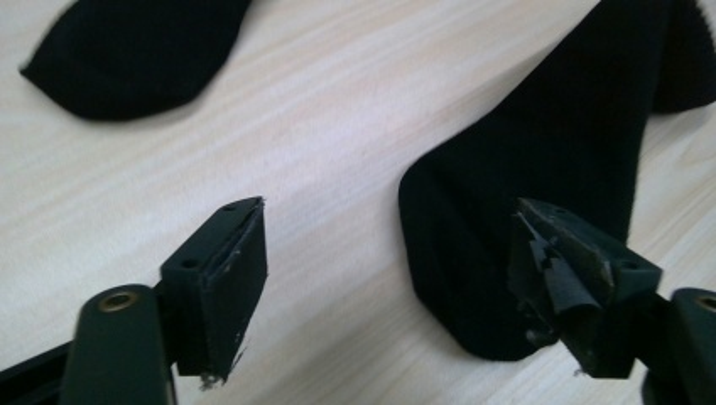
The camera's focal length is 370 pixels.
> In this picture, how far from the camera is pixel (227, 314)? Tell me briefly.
The distance between the lens and pixel (227, 314) is 7.4 centimeters.
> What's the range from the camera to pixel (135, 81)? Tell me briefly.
In camera coordinates, pixel (135, 81) has a depth of 15.6 centimeters.
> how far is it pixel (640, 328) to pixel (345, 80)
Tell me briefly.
The straight-line distance between pixel (640, 328) and pixel (345, 80) is 14.9 centimeters.
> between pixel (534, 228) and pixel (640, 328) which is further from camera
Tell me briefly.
Comparing pixel (640, 328) and pixel (534, 228), the more distant object is pixel (534, 228).
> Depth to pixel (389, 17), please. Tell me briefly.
Seen from the camera, pixel (389, 17) lies at a depth of 19.8 centimeters.
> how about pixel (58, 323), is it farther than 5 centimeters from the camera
yep
